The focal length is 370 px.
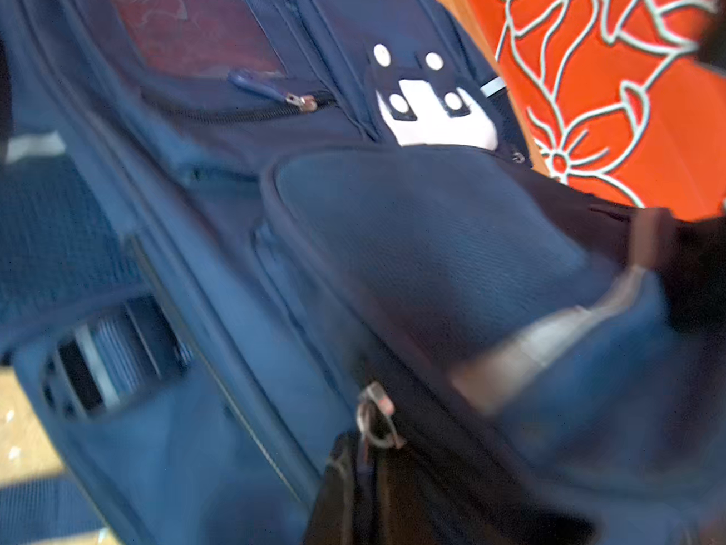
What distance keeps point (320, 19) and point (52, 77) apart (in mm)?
155

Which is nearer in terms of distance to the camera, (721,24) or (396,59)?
(721,24)

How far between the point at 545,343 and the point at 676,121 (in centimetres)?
42.8

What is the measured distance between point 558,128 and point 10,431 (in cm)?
56.3

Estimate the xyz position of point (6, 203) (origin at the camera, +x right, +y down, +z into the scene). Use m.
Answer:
(-0.153, -0.028, 0.160)

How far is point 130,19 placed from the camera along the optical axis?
181mm

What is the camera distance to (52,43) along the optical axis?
15.1 centimetres

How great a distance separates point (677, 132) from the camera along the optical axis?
38.7cm

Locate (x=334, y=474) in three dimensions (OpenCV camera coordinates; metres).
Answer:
(-0.006, 0.038, 0.080)

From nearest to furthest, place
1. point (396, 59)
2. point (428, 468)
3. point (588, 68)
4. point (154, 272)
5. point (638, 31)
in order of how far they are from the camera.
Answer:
point (428, 468), point (154, 272), point (396, 59), point (638, 31), point (588, 68)

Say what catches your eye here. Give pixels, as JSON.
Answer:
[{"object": "metal zip ring", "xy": [376, 417]}]

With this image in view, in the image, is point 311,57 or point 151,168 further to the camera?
point 311,57

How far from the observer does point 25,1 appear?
0.155 meters

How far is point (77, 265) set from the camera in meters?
0.163

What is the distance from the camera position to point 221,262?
121mm

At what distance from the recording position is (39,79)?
5.71 inches

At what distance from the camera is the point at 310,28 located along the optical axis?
23.0 cm

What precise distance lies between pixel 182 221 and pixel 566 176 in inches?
19.59
